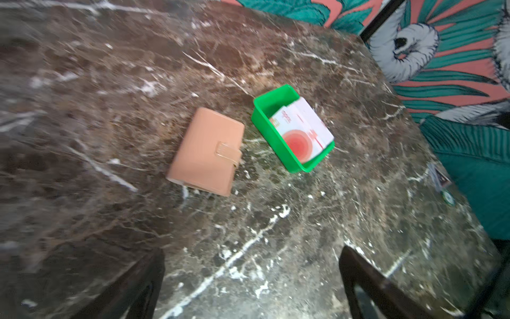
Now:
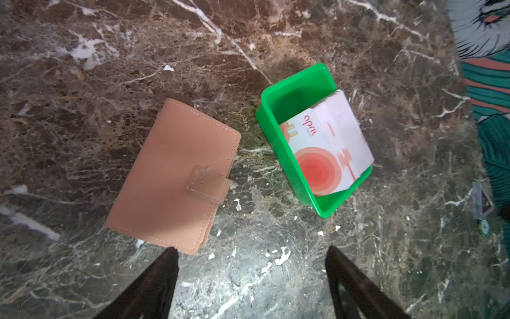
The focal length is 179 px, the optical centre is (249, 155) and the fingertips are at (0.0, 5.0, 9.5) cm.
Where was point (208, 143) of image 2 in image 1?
[225, 129]
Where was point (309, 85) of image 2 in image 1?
[283, 99]
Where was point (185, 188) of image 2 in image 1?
[215, 153]
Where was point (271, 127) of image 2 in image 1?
[263, 120]
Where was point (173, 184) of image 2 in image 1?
[207, 151]
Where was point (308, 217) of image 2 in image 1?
[299, 184]
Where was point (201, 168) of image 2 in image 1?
[223, 142]
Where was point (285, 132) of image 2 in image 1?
[272, 124]
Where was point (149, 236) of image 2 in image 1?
[196, 181]
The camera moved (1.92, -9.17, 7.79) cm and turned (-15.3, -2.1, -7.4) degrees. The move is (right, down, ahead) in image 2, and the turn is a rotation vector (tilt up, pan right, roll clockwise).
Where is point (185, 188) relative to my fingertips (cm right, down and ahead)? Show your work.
Same point in image 1: (215, 153)
Lens distortion: small
Without the rotation = (215, 153) rotated by (15.3, 2.1, 7.4) degrees = (224, 100)
Shift in y = 100 − 188 = -88 px
Pixels from centre = 100 − 155 = -55 px
Depth = (focal length × move down − pixels from centre × move ahead) ÷ shift = (179 × (-9.17) − (-55) × 7.79) ÷ (-88) = (-1641.43 − (-428.45)) ÷ (-88) = -1212.98 ÷ (-88) = 13.8 cm
Right of the camera = (x − centre x) × depth ÷ focal length = (185 − 249) × 13.8 ÷ 179 = -4.9 cm
Down from the camera = (y − centre y) × depth ÷ focal length = (188 − 155) × 13.8 ÷ 179 = 2.5 cm
Offset = (right, down, depth) − fingertips = (-4.9, 2.5, 13.8) − (0.0, 5.0, 9.5) = (-4.9, -2.5, 4.3) cm
Would closing now pinch that exact spot? no
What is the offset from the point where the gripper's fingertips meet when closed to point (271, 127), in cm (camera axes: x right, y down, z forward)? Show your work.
Same point in image 1: (263, 120)
Lens distortion: small
Without the rotation = (263, 120) rotated by (15.3, 2.1, 7.4) degrees = (279, 69)
Shift in y = 69 − 127 = -58 px
Pixels from centre = 69 − 155 = -86 px
Depth = (focal length × move down − pixels from centre × move ahead) ÷ shift = (179 × (-9.17) − (-86) × 7.79) ÷ (-58) = (-1641.43 − (-669.94)) ÷ (-58) = -971.49 ÷ (-58) = 16.7 cm
Right of the camera ≈ 2.0 cm
Down from the camera ≈ -2.4 cm
Offset = (right, down, depth) − fingertips = (2.0, -2.4, 16.7) − (0.0, 5.0, 9.5) = (2.0, -7.4, 7.2) cm
Would closing now pinch that exact spot? no
